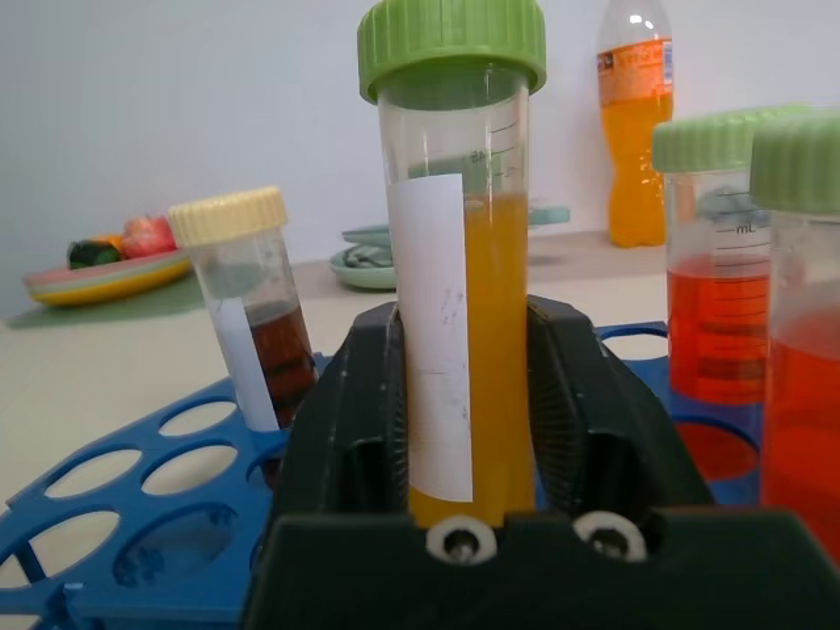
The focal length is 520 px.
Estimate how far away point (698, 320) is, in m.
0.150
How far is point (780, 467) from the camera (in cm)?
10.1
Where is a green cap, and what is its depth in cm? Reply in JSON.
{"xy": [403, 33], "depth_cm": 7.7}
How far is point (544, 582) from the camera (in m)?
0.052
